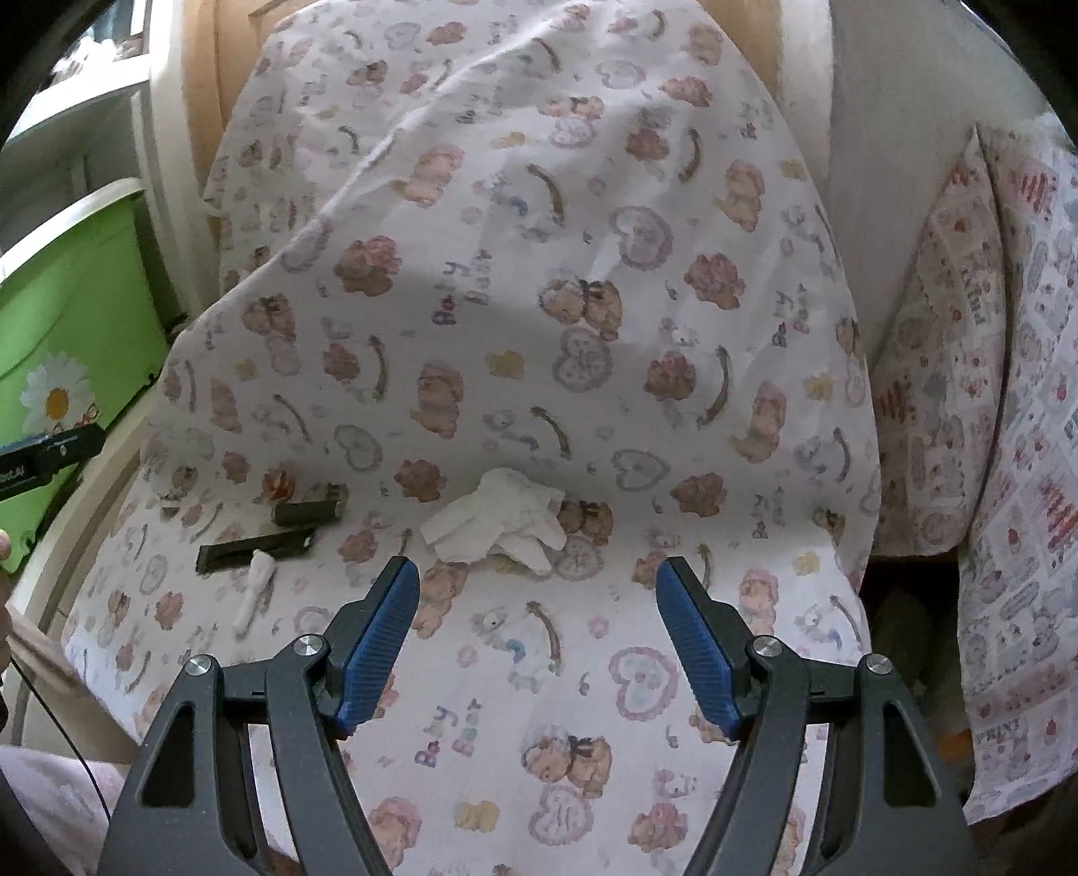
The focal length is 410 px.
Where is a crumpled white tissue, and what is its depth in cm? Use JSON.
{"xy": [502, 523], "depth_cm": 21.5}
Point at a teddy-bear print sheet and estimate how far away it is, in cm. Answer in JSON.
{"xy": [573, 304], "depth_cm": 17.3}
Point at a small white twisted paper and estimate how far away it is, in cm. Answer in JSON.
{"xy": [253, 593], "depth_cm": 19.0}
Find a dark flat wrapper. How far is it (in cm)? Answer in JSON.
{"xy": [246, 548], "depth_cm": 21.2}
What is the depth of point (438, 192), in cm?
16.8
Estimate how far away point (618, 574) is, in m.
0.205
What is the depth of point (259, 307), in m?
0.178
